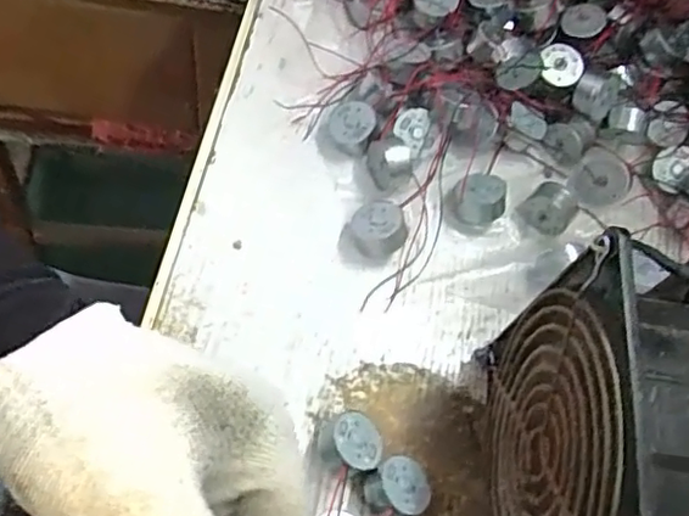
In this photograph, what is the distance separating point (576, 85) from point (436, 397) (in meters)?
0.17

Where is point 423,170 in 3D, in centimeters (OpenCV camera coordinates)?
(3.9, -4.3, 35.8)

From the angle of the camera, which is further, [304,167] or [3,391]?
[304,167]

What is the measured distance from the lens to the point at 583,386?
0.23 m

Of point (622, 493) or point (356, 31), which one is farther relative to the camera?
point (356, 31)

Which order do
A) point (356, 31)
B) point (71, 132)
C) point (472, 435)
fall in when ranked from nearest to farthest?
point (472, 435)
point (356, 31)
point (71, 132)

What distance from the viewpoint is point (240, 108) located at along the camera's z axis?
36.3 centimetres

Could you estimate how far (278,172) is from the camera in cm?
35.0

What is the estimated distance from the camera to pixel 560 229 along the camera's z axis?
35.4cm

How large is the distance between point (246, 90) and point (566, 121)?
0.16m

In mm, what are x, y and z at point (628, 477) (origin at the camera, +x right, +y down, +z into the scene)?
(77, 60, 196)

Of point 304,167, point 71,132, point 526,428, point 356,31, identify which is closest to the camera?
point 526,428

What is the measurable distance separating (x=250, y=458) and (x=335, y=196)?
0.16 metres

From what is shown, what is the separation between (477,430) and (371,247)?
0.310ft

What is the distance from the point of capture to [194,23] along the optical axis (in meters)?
0.58

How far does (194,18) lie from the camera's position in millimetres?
579

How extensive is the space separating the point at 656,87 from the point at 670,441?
10.18 inches

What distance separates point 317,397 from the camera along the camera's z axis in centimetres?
30.7

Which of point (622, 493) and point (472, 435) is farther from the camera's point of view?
point (472, 435)

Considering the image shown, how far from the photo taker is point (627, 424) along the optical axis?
198 millimetres

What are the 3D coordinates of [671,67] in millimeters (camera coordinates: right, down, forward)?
(179, -104, 393)

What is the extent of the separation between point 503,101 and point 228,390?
21.9 cm

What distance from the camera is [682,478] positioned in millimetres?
195
